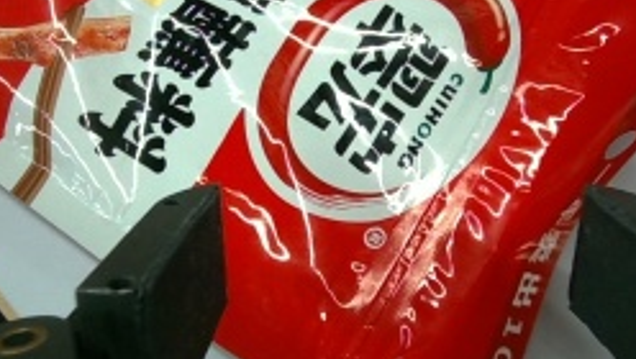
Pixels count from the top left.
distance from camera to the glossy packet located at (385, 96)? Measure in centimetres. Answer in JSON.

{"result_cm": 14.1}

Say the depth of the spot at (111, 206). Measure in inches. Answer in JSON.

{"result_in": 5.7}

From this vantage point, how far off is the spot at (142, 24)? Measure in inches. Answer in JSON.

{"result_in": 6.4}

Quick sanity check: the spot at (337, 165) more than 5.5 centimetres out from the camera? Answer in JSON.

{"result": true}

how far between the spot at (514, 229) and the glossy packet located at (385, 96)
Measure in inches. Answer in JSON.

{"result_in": 1.8}

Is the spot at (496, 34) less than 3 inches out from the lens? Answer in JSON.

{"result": false}

